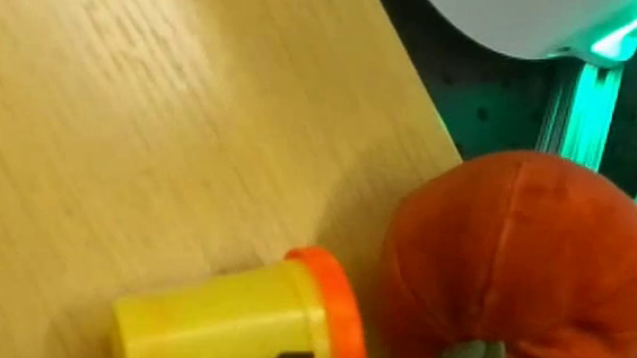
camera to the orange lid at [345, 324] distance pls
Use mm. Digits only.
202
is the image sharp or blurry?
a bit blurry
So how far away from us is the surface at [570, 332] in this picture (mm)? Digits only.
207
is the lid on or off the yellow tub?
The lid is on the tub.
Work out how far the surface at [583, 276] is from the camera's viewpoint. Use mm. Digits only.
203
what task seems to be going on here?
unclear, maybe tabletop object handling
